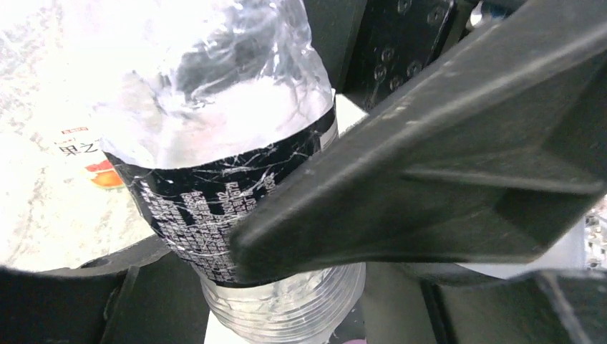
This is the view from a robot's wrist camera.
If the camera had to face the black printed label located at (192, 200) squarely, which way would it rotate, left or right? left
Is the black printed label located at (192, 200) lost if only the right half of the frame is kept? yes
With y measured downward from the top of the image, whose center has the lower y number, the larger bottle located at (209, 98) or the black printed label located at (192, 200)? the larger bottle
